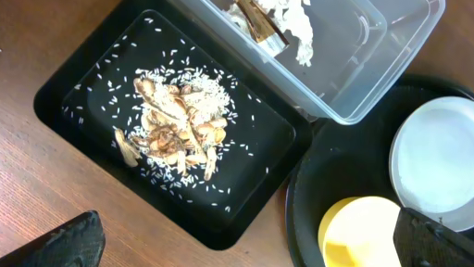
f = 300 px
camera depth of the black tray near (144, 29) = 366 mm
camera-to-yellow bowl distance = 404 mm
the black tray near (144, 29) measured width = 198 mm
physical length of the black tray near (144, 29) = 279 mm
